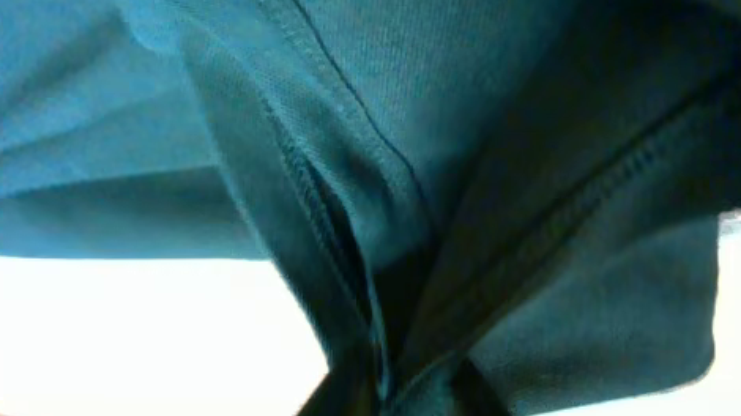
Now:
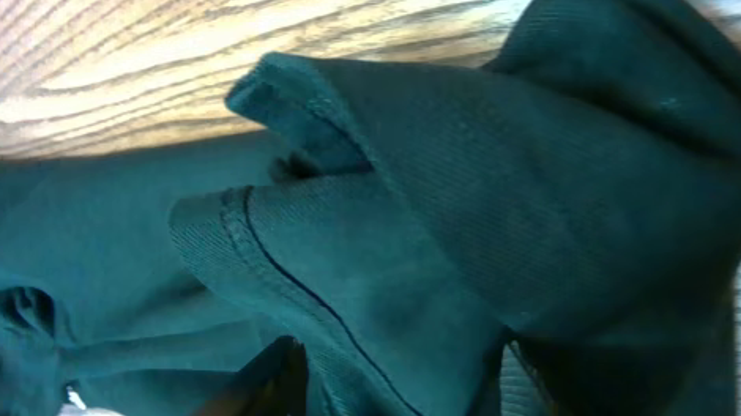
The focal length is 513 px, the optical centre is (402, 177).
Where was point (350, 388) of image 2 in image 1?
[316, 125]
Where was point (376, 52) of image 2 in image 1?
out of view
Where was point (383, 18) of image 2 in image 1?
out of view
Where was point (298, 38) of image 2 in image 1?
out of view
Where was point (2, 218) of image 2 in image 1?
out of view
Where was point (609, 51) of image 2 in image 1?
out of view
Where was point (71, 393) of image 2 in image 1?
out of view
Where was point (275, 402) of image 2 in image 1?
on the gripper
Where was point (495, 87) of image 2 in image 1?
out of view
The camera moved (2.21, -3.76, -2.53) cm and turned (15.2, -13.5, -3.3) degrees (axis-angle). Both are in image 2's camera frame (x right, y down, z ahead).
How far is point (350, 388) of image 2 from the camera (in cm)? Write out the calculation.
Same point in image 1: (316, 125)
Lens distortion: small
Without the rotation = (316, 125) rotated by (-15.2, 13.5, 3.3) degrees = (437, 261)
Parallax in y = 261 - 388 = -127 px
Pixels from centre = 261 - 177 = 84 px
Depth = (focal length * move down - pixels from centre * move ahead) / parallax = (513 * (-3.76) - 84 * (-2.53)) / (-127) = (-1928.88 - (-212.52)) / (-127) = -1716.36 / (-127) = 13.5 cm
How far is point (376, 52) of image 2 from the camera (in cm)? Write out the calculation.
Same point in image 1: out of view, so can't triangulate
Depth by eye ≈ 14.2 cm
